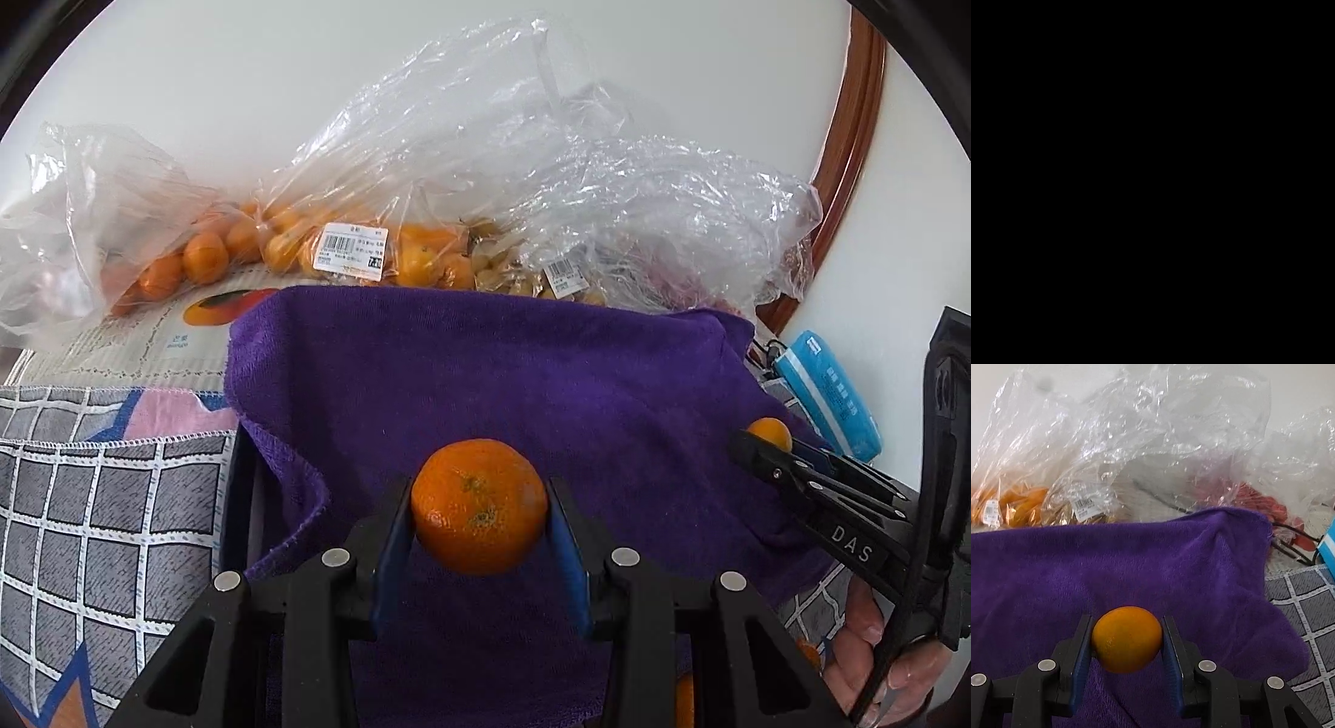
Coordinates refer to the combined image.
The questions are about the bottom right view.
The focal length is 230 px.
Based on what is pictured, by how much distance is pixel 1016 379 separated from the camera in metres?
0.182

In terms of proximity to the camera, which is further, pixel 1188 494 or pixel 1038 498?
pixel 1038 498

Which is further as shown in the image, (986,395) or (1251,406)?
(986,395)

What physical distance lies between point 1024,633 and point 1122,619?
0.379ft

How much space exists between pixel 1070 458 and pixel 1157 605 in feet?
0.704

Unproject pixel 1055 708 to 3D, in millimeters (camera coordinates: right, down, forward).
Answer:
(-29, 51, 54)

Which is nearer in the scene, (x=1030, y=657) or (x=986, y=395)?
(x=1030, y=657)

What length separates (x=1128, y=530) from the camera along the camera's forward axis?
0.218 m

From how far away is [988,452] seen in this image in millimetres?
254

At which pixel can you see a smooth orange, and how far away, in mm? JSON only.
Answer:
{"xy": [1127, 639], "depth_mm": 91}

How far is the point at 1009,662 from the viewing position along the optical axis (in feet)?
0.448

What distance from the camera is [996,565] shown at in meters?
0.214

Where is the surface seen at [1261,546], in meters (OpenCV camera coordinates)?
(0.108, -0.002, 0.212)

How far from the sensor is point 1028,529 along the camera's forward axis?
0.218m

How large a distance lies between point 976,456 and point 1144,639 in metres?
0.446

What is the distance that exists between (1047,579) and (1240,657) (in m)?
0.180

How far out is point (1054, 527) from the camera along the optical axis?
0.716 feet

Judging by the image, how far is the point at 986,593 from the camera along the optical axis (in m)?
0.188
